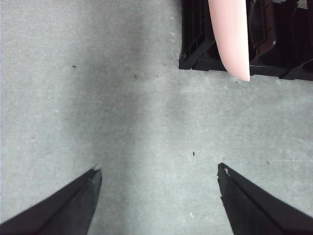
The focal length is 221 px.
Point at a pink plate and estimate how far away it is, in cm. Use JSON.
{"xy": [229, 34], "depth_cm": 19.0}
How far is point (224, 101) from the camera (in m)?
0.309
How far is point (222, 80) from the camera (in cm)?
31.4
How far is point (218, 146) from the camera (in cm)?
29.5
